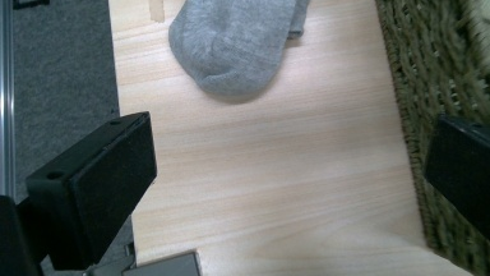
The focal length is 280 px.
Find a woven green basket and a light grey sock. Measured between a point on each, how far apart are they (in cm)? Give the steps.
Woven green basket: pixel (449, 81), depth: about 13.0 cm
Light grey sock: pixel (231, 23), depth: about 14.8 cm
Offset in the image plane: about 11.1 cm
Depth offset = 14.8 - 13.0 = 1.8 cm
Distance = sqrt(offset in the image plane^2 + depth offset^2) = sqrt(11.1^2 + 1.8^2) = 11.2 cm
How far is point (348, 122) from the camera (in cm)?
17.8
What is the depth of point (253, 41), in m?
0.153
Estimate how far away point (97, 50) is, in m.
0.838
